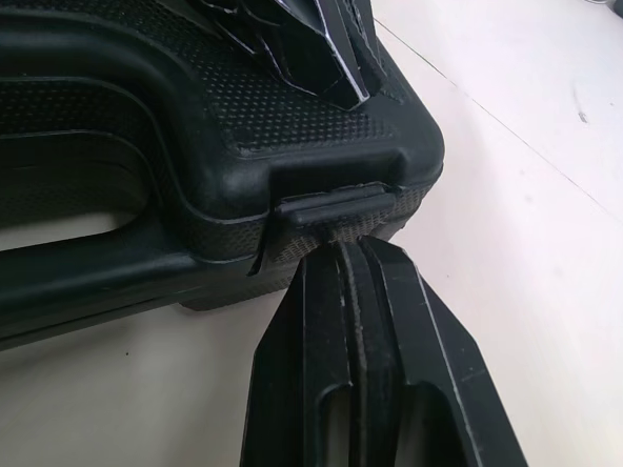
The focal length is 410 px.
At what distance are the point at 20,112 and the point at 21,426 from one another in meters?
0.059

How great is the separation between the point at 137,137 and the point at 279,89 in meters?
0.028

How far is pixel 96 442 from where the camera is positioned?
0.273ft

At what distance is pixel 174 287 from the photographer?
0.256ft

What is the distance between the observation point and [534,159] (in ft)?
0.621

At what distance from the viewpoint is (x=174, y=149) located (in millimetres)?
74

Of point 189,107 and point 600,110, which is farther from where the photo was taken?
point 600,110

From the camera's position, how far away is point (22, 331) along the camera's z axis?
0.223 ft

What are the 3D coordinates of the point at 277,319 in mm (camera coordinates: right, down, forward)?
(-5, 14, 66)

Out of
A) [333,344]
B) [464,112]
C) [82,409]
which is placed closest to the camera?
[333,344]

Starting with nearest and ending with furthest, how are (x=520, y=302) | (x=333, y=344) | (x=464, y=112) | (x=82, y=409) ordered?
(x=333, y=344) < (x=82, y=409) < (x=520, y=302) < (x=464, y=112)

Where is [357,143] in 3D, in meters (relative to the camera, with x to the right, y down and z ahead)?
(0.009, -0.018, 0.082)

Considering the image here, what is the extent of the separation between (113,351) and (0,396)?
2.0 cm

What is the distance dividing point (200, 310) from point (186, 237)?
3.2 centimetres

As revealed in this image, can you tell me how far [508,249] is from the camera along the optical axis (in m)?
0.152

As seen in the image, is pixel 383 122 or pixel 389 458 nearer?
pixel 389 458

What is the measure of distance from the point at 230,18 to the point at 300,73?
1.6cm

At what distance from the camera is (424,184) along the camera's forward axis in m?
0.088

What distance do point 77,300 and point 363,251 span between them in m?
0.048

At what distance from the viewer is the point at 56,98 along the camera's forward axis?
7.0 cm

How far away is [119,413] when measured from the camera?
0.284ft

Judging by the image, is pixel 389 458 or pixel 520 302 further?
pixel 520 302

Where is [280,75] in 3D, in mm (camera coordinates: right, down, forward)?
(-6, -30, 79)
